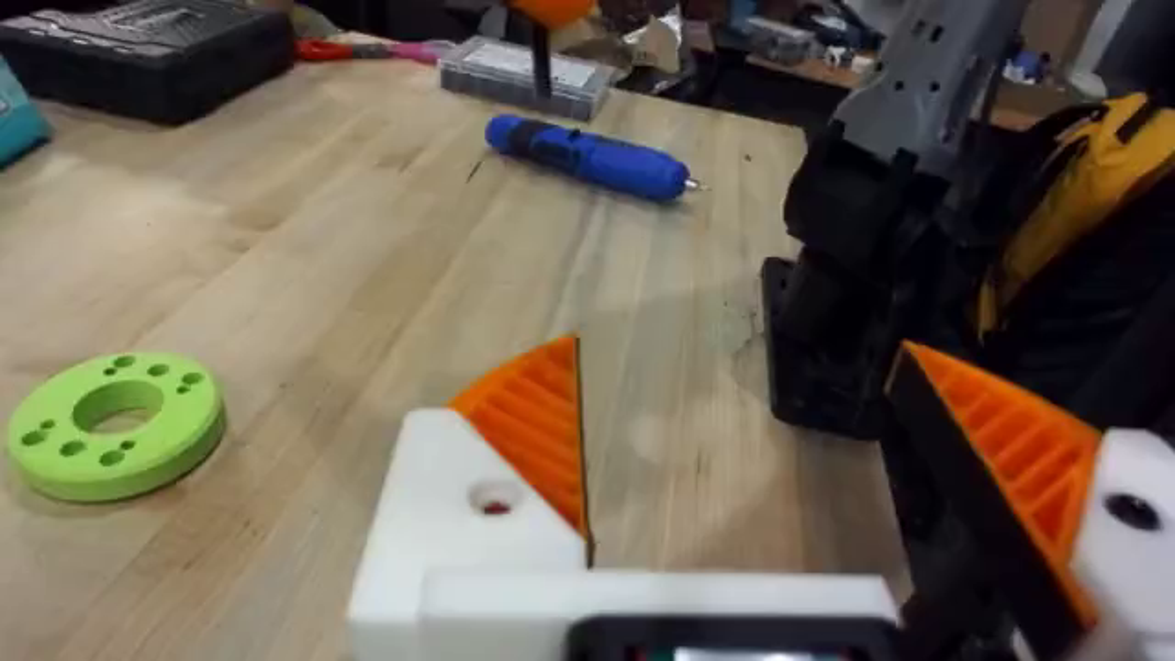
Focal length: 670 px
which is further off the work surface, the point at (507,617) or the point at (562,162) point at (507,617)
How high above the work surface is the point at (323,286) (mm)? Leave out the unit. 0
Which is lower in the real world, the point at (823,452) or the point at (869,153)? point at (823,452)
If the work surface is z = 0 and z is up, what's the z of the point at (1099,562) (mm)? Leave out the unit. 205
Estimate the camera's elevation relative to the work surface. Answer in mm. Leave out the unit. 282
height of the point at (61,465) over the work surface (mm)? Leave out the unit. 20
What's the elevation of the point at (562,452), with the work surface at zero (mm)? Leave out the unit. 192
